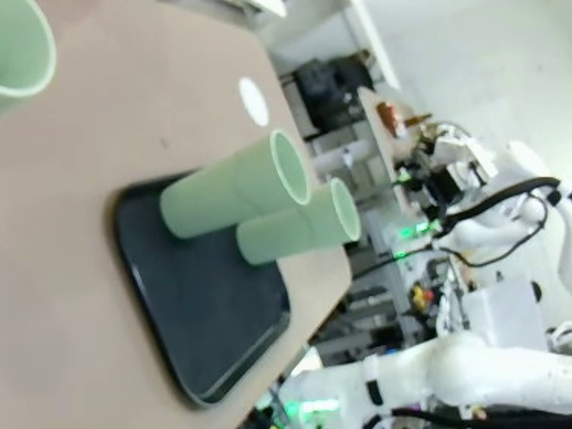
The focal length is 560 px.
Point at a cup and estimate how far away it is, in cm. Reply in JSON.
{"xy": [263, 179], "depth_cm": 56.3}
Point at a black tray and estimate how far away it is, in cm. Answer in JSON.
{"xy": [215, 309], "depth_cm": 69.2}
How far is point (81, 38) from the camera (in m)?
0.603
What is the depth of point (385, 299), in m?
2.643
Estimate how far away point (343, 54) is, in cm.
386.0
